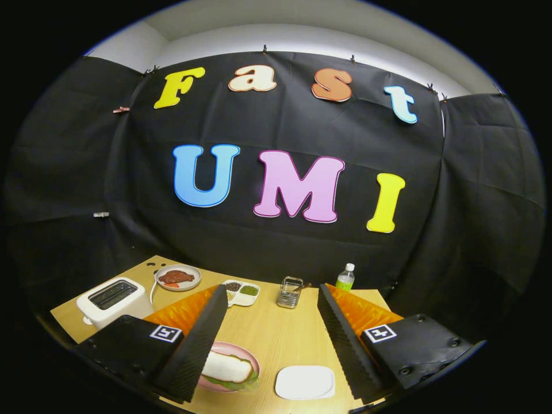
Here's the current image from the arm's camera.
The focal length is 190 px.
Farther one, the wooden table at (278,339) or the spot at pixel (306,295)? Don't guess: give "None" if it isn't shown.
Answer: spot at pixel (306,295)
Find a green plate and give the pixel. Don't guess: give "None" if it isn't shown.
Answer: None
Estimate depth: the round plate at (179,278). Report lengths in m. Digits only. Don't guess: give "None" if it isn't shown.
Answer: 0.662
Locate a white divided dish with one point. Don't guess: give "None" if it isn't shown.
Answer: (242,292)
